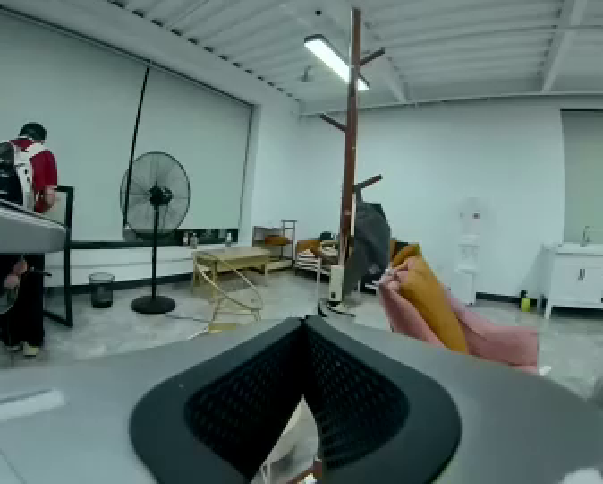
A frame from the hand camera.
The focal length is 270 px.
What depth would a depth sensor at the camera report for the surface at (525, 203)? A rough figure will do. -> Roughly 9 feet from the viewpoint.
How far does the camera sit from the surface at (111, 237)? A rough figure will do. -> It's roughly 9 feet from the lens.
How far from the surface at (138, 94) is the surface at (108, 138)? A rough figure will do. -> 2 feet
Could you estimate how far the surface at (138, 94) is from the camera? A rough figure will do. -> Approximately 8 feet.
